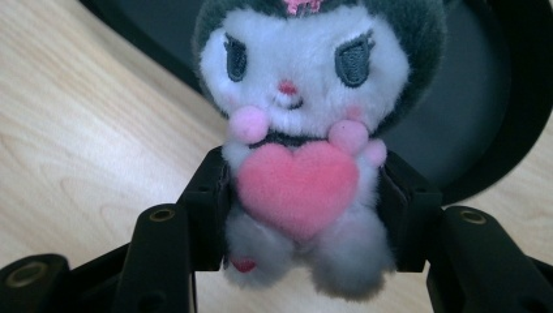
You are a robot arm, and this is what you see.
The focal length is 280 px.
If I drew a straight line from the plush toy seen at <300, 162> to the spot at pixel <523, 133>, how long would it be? Roughly 15.9 centimetres.
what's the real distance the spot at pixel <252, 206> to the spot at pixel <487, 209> Straight line: 17.9 centimetres.
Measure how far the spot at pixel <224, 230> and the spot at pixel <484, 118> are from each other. Estimated: 17.9 centimetres.
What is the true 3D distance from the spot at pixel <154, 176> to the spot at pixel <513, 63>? Around 22.9 centimetres.
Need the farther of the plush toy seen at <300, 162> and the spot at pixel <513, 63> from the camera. The farther one is the spot at pixel <513, 63>.
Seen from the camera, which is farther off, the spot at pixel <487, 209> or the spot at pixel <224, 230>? The spot at pixel <487, 209>, by depth.
